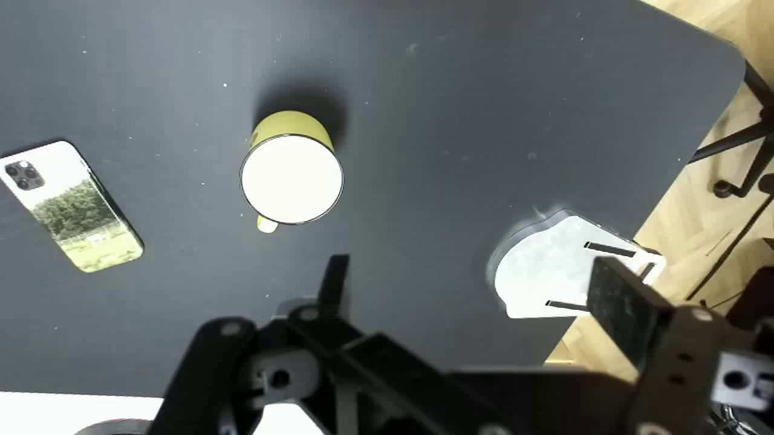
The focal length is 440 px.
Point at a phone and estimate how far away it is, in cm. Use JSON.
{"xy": [79, 205], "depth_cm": 47.1}
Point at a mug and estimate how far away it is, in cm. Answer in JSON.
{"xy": [292, 175], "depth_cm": 41.3}
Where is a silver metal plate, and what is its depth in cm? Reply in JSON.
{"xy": [539, 278], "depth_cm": 64.7}
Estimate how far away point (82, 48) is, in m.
0.402
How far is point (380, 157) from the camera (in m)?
0.519
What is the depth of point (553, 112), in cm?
53.2
